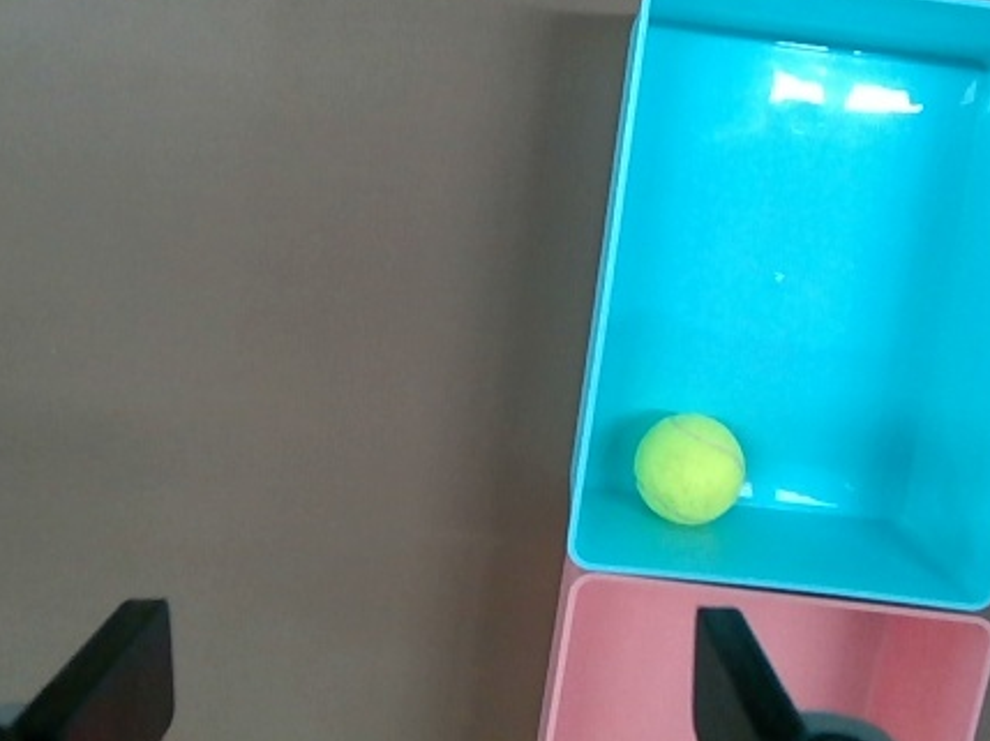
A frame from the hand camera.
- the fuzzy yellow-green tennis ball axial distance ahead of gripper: 14.2 in.
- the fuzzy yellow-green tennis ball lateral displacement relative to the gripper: Right by 5.1 in.
